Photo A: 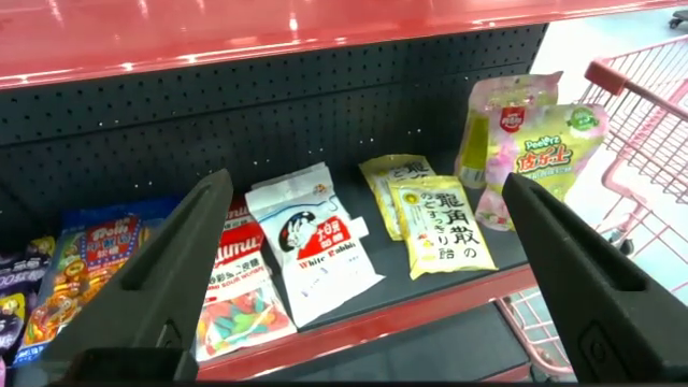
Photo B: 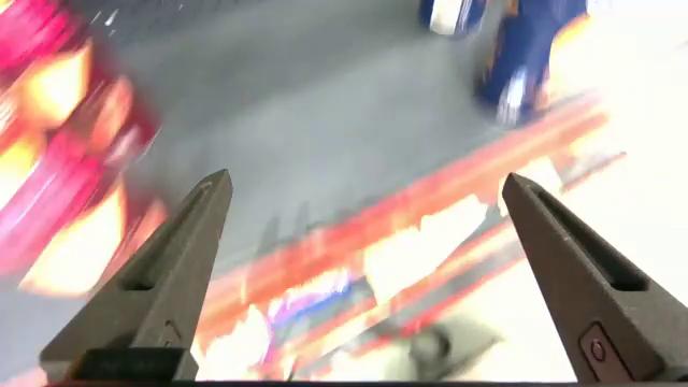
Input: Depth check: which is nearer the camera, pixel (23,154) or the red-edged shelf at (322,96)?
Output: pixel (23,154)
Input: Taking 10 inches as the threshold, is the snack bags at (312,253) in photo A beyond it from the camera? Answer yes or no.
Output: yes
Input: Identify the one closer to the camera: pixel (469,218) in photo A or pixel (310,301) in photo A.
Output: pixel (310,301) in photo A
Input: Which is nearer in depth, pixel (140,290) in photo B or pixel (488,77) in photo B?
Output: pixel (140,290) in photo B
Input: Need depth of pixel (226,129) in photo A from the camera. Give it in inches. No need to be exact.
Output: 22 inches
